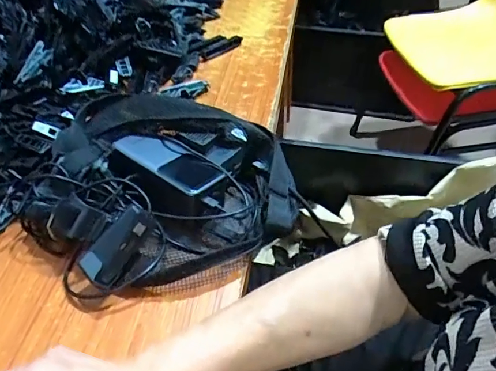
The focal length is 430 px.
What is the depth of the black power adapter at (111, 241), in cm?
39.1
